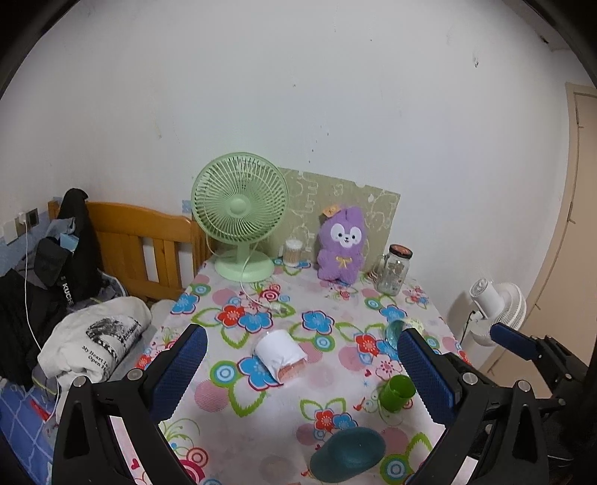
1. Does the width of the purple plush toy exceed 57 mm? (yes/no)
Yes
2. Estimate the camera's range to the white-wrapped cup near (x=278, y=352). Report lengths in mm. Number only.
330
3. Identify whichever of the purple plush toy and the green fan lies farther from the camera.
purple plush toy
